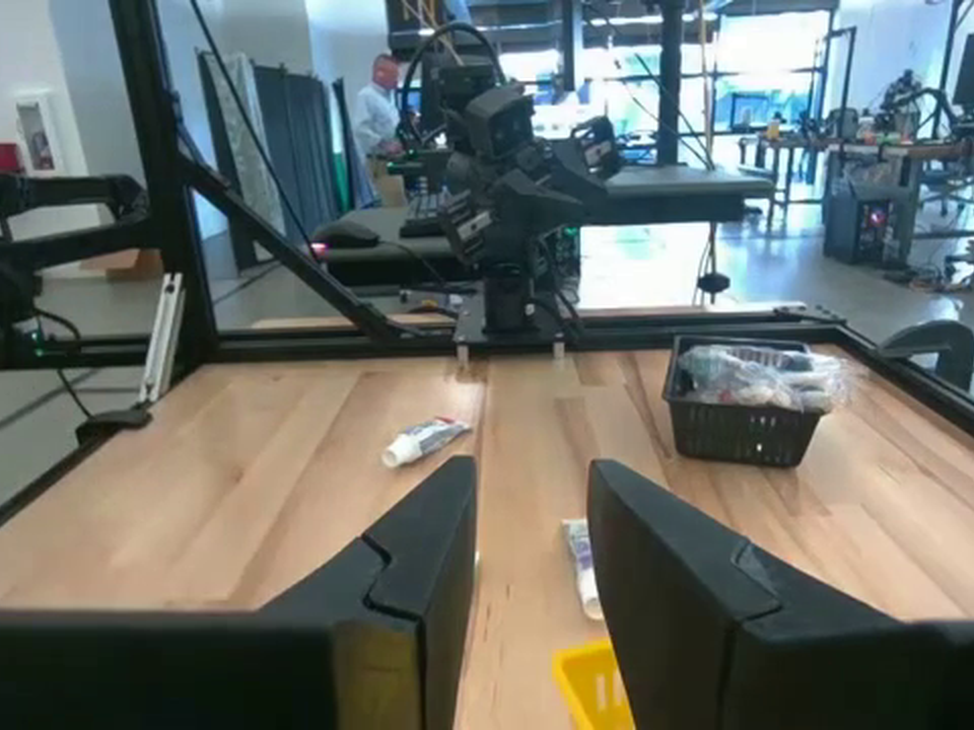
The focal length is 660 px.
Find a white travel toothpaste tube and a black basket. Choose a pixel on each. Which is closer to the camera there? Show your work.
White travel toothpaste tube: at (427, 436), depth ~ 53.3 cm
Black basket: at (741, 434), depth ~ 47.4 cm
Comparison: 47.4 < 53.3
Closer to the camera: black basket
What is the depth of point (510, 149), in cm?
58.0
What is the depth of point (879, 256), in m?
4.11
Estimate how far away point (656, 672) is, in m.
0.08
